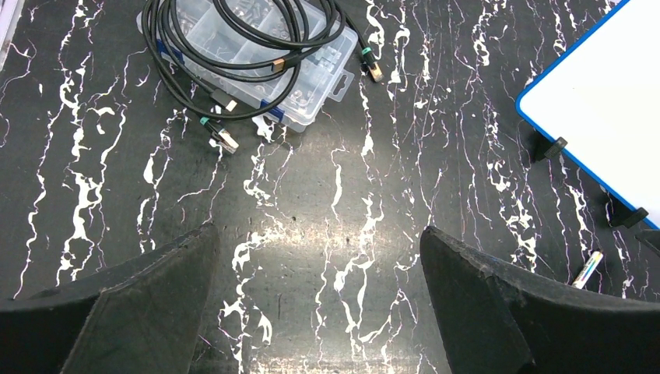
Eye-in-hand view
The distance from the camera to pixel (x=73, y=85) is 337 mm.
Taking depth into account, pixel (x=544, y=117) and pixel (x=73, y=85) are 559 mm apart.
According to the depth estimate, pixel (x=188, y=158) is 349 mm from the camera.
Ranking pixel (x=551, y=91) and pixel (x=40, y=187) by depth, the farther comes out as pixel (x=551, y=91).
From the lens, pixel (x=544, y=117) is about 444 mm away.
